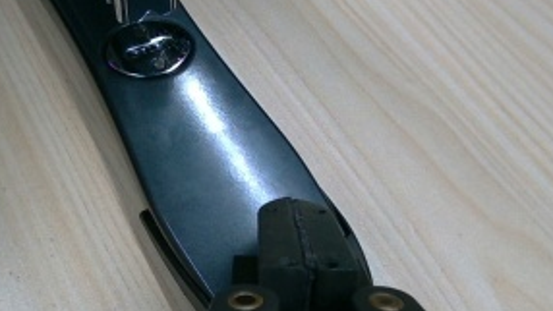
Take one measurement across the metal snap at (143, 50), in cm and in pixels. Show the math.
Actual size ≈ 2.7 cm
Edge pixels: (107, 50), (192, 50)
Size in the image = 192 - 107 = 85 px
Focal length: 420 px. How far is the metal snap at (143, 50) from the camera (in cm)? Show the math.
Depth = focal length * actual size / size in the image = 420 * 2.7 / 85 = 13.3 cm
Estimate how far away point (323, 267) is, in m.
0.078
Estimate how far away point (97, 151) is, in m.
0.134
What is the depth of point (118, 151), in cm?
13.5
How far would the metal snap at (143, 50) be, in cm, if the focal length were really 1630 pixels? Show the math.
Depth = focal length * actual size / size in the image = 1630 * 2.7 / 85 = 51.8 cm
